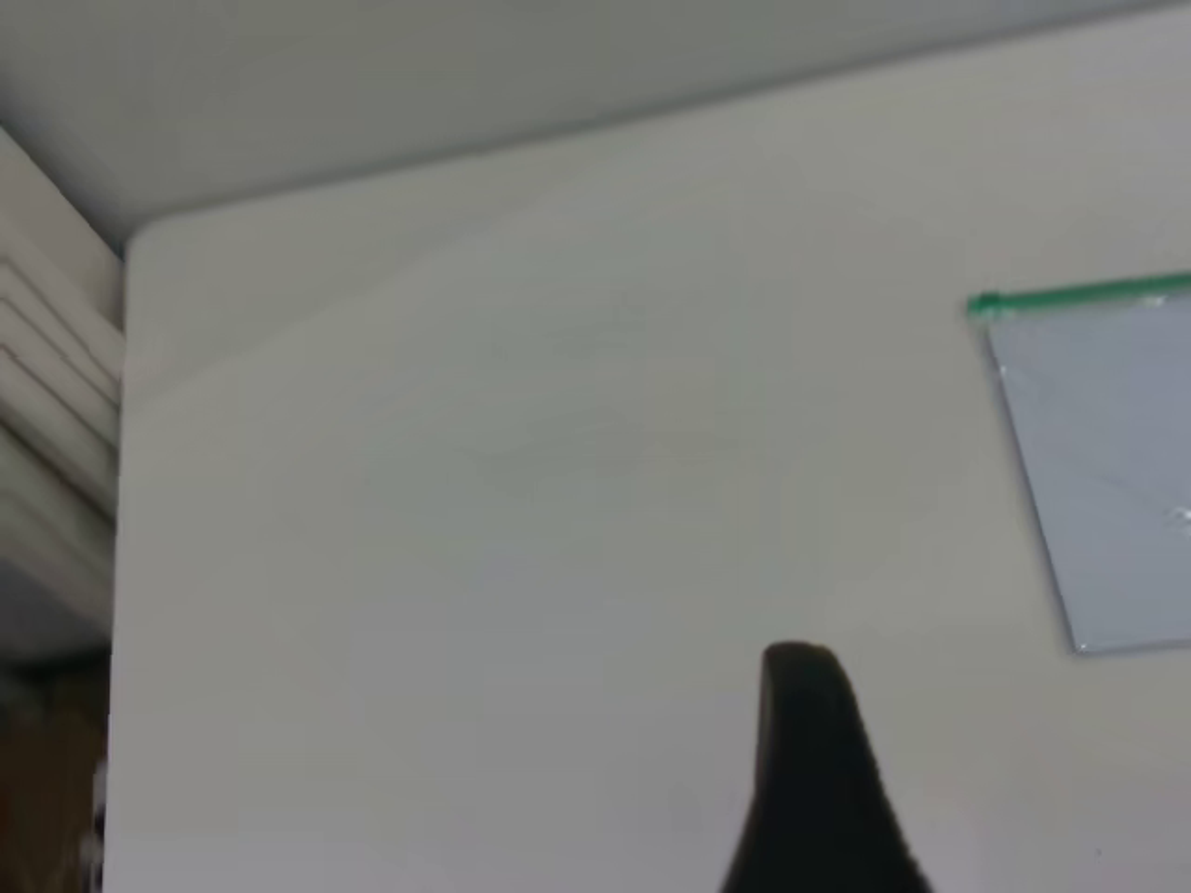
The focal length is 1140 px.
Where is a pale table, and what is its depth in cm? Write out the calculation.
Position in the image: (523, 521)
Edge pixels: (123, 449), (1013, 449)
Apparent span = 1013 - 123 = 890 px
Actual span ≈ 56.0 cm
Depth = focal length × actual span / apparent span = 1140 × 56.0 / 890 = 71.7 cm
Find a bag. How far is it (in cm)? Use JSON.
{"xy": [1110, 467], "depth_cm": 66.3}
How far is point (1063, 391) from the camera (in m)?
0.686
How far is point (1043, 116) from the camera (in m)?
0.782
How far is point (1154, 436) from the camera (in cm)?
66.7
